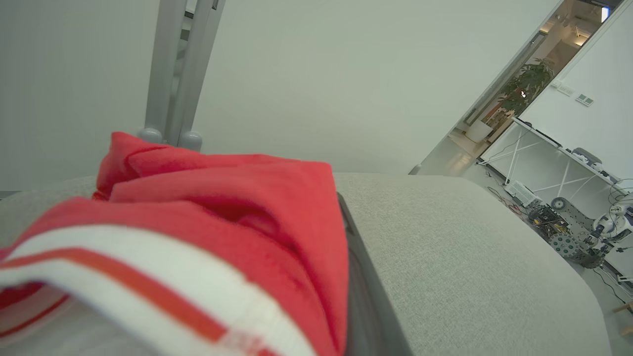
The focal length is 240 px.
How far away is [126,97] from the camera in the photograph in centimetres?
38.5

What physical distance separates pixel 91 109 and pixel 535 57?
468.9 centimetres

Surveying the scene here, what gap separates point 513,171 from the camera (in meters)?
2.78

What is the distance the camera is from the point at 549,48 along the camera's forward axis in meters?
3.08

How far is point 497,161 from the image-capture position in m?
2.92

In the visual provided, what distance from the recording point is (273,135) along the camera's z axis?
588 mm

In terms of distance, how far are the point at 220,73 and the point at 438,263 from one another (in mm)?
456

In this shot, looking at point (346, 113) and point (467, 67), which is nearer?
point (346, 113)

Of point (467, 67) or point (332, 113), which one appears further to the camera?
point (467, 67)

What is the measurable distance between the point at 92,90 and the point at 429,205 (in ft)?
1.89

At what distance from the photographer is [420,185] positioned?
494mm

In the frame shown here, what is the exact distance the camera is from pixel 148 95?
0.40 metres

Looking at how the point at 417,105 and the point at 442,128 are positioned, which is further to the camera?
the point at 442,128

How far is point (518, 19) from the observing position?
710 mm

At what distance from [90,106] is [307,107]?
1.315ft

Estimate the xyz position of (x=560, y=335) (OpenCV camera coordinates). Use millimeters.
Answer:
(304, 197, 281)

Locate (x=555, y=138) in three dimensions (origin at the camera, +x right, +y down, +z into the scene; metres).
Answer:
(2.530, -0.420, 2.465)

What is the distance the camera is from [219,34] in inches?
15.46

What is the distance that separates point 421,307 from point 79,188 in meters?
0.31

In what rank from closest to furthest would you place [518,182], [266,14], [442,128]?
[266,14]
[442,128]
[518,182]

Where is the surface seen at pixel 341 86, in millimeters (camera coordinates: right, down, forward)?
(61, -218, 580)

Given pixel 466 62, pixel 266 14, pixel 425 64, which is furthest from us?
pixel 466 62

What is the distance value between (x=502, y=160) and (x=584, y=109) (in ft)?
2.89
